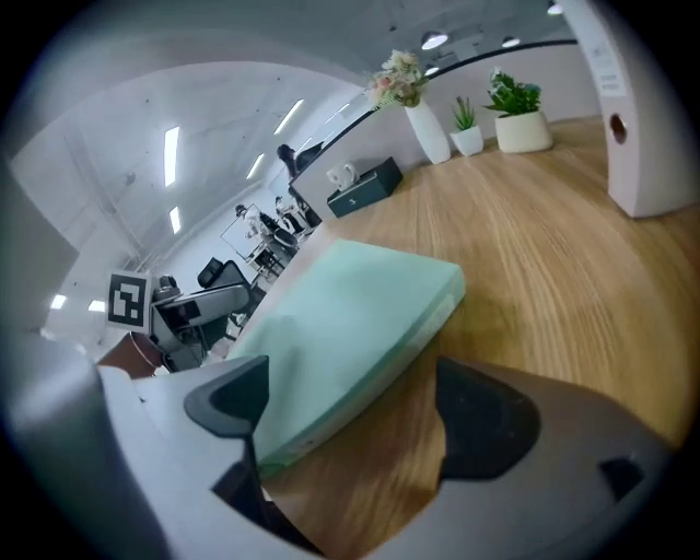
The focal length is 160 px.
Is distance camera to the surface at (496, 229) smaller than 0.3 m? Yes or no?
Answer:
Yes
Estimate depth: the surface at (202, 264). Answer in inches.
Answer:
From the viewpoint of this photo, the surface at (202, 264) is 144.2 in away.
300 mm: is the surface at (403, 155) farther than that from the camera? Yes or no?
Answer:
Yes
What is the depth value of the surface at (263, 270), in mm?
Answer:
Seen from the camera, the surface at (263, 270) lies at a depth of 3724 mm.
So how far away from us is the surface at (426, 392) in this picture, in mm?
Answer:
The surface at (426, 392) has a depth from the camera of 96 mm.
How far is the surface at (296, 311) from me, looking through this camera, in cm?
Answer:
From the viewpoint of this photo, the surface at (296, 311) is 20.3 cm away.
